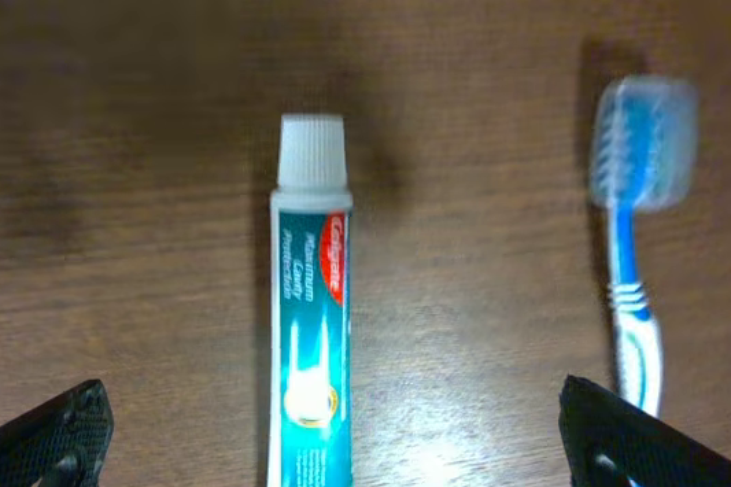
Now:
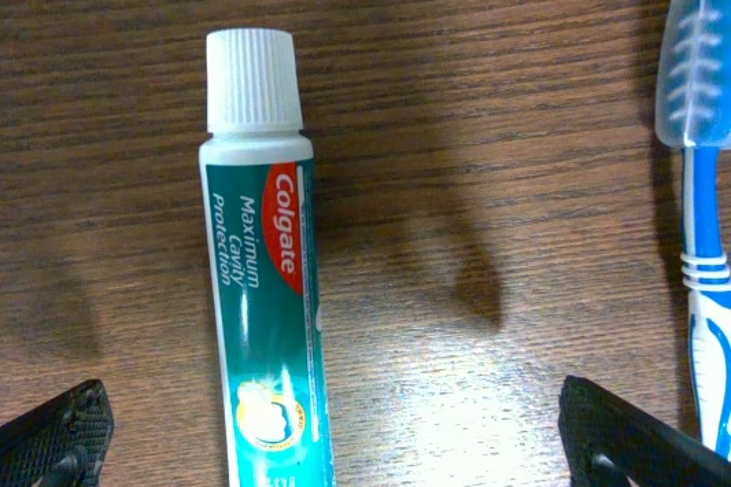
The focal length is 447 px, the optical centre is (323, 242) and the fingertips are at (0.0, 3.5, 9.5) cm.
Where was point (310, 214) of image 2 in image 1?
[349, 248]
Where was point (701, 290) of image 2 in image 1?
[622, 309]
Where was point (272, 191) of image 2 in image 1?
[328, 230]
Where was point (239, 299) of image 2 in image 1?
[295, 310]
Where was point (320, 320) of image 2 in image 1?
[349, 327]
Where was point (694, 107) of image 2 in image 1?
[615, 178]
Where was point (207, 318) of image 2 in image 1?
[256, 325]
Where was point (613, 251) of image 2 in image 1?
[560, 279]
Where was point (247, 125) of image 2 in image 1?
[311, 184]
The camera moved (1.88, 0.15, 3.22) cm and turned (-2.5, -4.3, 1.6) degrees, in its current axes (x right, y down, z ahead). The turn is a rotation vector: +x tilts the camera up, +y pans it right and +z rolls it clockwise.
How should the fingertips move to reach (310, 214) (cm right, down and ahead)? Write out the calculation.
Same point in image 1: (349, 248)
Lens distortion: small
With the camera's turn undone = (349, 248) rotated by (2.5, 4.3, -1.6) degrees = (383, 227)
Disparity in x = 383 - 310 = 73 px
Pixels from centre = 383 - 323 = 60 px
Depth = (focal length * move right - pixels from centre * move ahead) / disparity = (447 * 1.88 - 60 * 3.22) / 73 = (840.36 - 193.2) / 73 = 647.16 / 73 = 8.9 cm
Right of the camera = (x - centre x) * depth / focal length = (310 - 323) * 8.9 / 447 = -0.3 cm
Down from the camera = (y - centre y) * depth / focal length = (214 - 242) * 8.9 / 447 = -0.6 cm
Offset = (right, down, depth) - fingertips = (-0.3, -0.6, 8.9) - (0.0, 3.5, 9.5) = (-0.3, -4.1, -0.6) cm
If I closed now, would that point be between the fingertips? no
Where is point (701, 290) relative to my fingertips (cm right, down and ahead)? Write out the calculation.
Same point in image 1: (622, 309)
Lens distortion: small
With the camera's turn undone = (622, 309) rotated by (2.5, 4.3, -1.6) degrees = (673, 283)
Disparity in x = 673 - 701 = -28 px
Pixels from centre = 673 - 323 = 350 px
Depth = (focal length * move right - pixels from centre * move ahead) / disparity = (447 * 1.88 - 350 * 3.22) / (-28) = (840.36 - 1127) / (-28) = -286.64 / (-28) = 10.2 cm
Right of the camera = (x - centre x) * depth / focal length = (701 - 323) * 10.2 / 447 = 8.6 cm
Down from the camera = (y - centre y) * depth / focal length = (290 - 242) * 10.2 / 447 = 1.1 cm
Offset = (right, down, depth) - fingertips = (8.6, 1.1, 10.2) - (0.0, 3.5, 9.5) = (8.6, -2.4, 0.7) cm
If I closed now, would that point be between the fingertips? no
